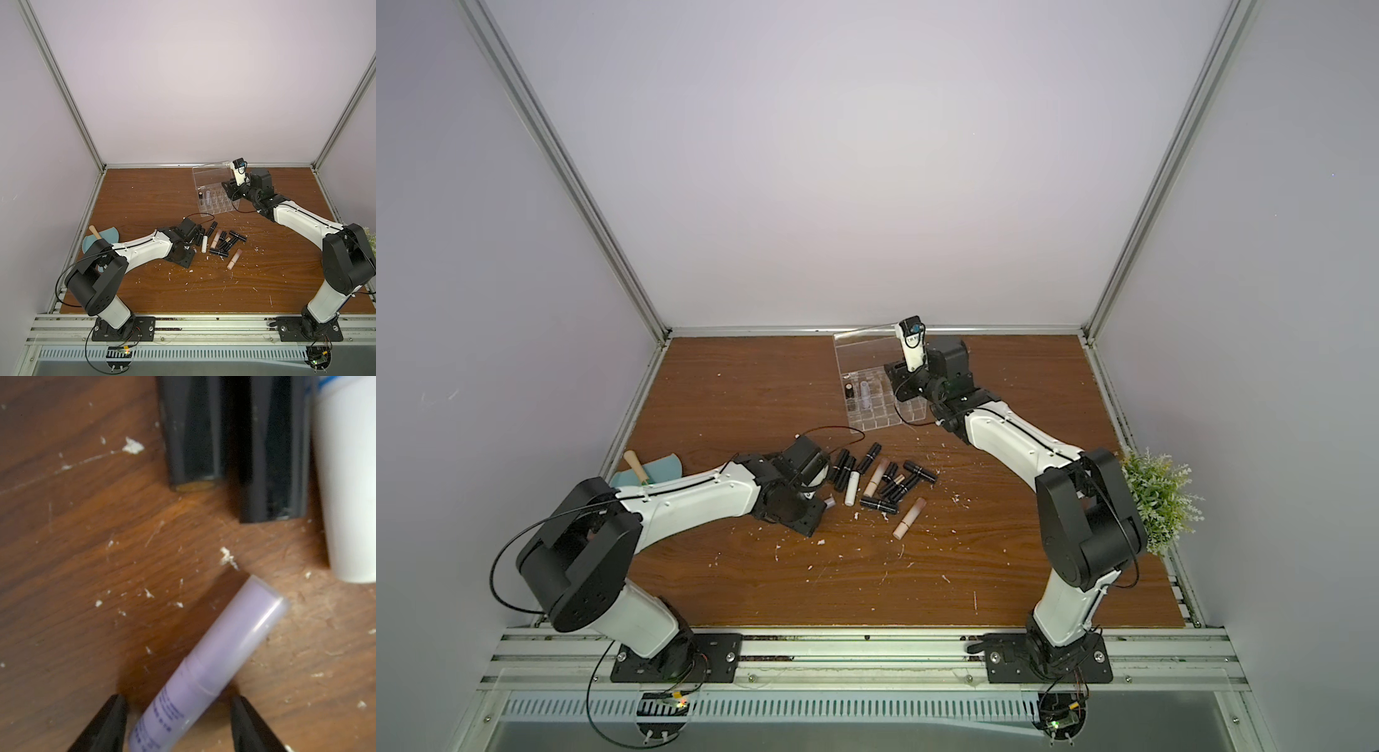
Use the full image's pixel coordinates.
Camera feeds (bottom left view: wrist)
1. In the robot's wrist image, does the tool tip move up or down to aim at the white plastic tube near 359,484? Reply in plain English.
Up, in the camera frame.
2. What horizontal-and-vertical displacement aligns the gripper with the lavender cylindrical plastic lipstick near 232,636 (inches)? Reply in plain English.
0.8 inches to the right and 1.6 inches up.
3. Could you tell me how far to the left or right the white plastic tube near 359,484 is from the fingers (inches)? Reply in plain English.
Something like 2.1 inches to the right.
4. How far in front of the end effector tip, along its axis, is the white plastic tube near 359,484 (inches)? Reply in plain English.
The white plastic tube near 359,484: 0.2 inches.
